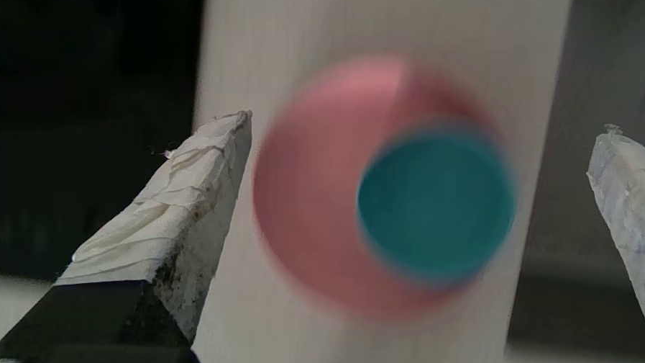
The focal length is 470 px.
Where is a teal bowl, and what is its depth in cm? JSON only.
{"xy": [437, 191], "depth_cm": 36.4}
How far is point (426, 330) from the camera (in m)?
0.390
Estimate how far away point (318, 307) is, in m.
0.388
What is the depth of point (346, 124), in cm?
36.3
